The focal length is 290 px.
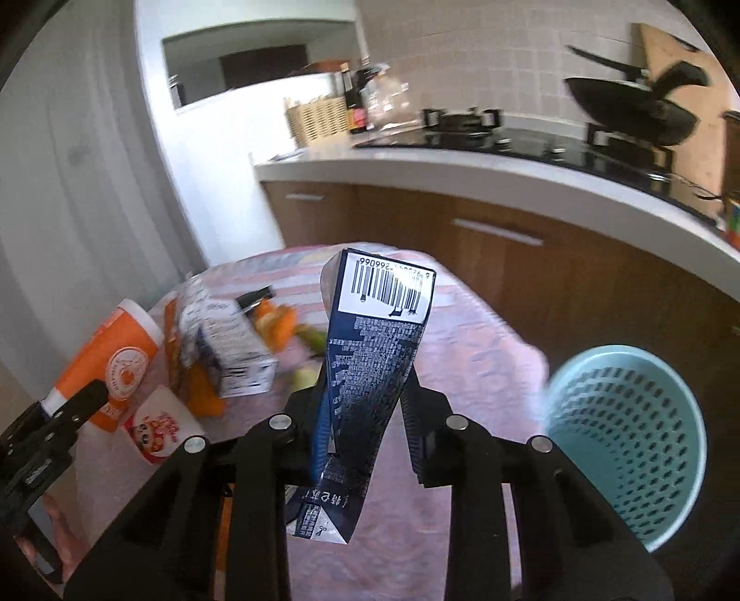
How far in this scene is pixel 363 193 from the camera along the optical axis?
0.527 meters

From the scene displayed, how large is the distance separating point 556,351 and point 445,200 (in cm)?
32.4

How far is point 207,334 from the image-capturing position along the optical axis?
25.4 centimetres

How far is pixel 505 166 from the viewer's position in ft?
1.072

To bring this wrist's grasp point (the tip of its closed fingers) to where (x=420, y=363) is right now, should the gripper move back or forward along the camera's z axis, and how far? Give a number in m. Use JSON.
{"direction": "forward", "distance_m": 0.121}

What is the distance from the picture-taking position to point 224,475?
63 millimetres

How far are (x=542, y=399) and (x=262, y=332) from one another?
0.942 ft

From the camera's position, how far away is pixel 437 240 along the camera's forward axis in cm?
48.1

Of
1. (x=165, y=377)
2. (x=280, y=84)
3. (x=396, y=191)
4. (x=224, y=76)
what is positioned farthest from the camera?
(x=224, y=76)

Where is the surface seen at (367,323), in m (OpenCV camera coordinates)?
(-0.001, 0.008, 0.100)

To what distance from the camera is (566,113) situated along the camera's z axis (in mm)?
543

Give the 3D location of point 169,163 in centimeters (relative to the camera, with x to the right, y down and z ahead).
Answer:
(-51.3, -35.4, 53.7)

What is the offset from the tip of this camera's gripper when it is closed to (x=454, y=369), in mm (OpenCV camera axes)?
(76, 25, 115)

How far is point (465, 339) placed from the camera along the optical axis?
0.879 feet

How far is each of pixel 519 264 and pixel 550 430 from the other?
0.265 m

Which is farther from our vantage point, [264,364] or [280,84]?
[280,84]

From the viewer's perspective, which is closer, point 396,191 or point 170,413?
point 170,413

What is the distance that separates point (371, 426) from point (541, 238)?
0.362m

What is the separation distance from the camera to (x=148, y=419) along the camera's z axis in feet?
0.636

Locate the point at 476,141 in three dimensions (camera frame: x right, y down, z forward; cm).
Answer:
(19.8, -29.5, 44.1)

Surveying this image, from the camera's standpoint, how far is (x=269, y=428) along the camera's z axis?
0.245ft

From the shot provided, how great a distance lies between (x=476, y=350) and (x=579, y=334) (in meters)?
0.264

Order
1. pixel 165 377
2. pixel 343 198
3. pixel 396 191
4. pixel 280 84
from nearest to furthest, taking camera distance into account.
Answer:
pixel 165 377
pixel 396 191
pixel 343 198
pixel 280 84

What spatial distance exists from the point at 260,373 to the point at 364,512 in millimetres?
150

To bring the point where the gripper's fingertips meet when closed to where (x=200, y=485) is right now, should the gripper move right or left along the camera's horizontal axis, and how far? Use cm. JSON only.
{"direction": "left", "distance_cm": 4.3}

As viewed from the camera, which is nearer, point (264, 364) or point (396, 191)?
point (264, 364)

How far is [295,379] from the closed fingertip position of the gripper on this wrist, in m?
0.132
